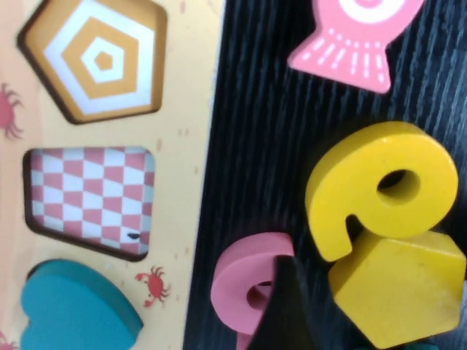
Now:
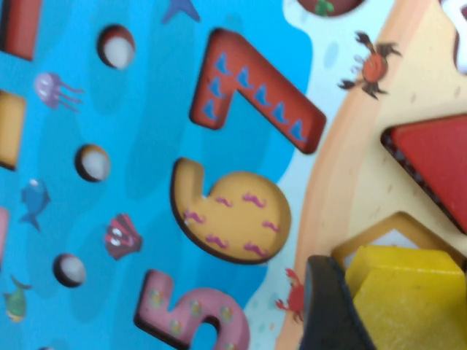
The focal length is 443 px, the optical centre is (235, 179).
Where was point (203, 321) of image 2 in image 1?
out of view
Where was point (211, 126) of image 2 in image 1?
out of view
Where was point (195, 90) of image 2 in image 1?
out of view
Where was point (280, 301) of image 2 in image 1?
out of view
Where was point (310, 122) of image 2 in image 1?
out of view
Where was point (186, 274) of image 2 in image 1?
out of view
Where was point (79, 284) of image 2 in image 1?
out of view
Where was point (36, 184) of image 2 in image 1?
out of view
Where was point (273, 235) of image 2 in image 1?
out of view
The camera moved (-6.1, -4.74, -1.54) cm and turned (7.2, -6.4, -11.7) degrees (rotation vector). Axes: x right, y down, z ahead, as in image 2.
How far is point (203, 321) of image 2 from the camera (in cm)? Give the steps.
Same point in image 1: out of view, so can't triangulate
Depth by eye ≈ 14.2 cm
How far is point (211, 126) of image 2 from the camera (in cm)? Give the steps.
Same point in image 1: out of view, so can't triangulate
Depth by eye ≈ 12.7 cm
